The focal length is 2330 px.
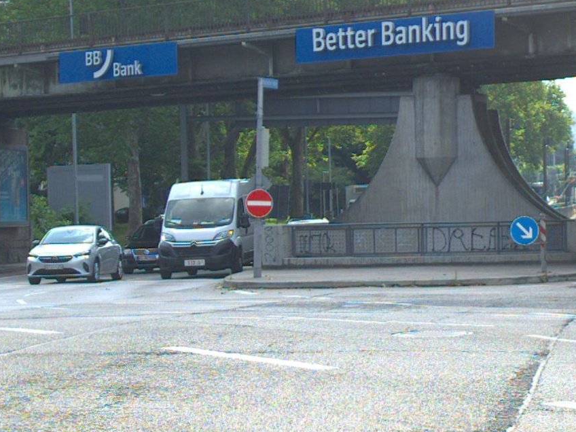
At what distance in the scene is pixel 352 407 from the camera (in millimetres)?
16674

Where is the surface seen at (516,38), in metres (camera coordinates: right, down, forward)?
(5.63, -4.34, 57.33)

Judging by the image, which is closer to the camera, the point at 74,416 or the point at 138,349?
the point at 74,416

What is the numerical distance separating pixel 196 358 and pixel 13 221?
194ft

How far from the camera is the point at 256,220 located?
59.5 metres

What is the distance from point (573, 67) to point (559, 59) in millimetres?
2191

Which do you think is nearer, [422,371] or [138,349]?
[422,371]

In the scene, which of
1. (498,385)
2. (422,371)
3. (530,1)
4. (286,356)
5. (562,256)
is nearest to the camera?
(498,385)

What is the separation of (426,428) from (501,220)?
44.4 metres

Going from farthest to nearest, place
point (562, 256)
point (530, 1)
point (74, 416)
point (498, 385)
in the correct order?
point (530, 1) > point (562, 256) > point (498, 385) > point (74, 416)

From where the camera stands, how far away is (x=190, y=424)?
1561cm

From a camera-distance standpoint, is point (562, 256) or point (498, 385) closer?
point (498, 385)

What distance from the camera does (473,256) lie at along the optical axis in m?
55.7

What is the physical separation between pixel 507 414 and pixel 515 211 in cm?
4354

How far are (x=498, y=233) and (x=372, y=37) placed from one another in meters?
7.27

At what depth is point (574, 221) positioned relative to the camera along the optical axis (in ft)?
194

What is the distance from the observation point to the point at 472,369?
63.2 ft

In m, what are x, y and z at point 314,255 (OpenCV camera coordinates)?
(0.66, 0.98, 57.53)

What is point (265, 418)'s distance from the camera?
15969 mm

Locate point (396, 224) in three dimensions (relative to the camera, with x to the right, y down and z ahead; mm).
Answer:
(2623, 209, 56251)

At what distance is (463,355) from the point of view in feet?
68.9

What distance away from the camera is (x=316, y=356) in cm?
2083

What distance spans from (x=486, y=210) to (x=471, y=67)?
4527 millimetres
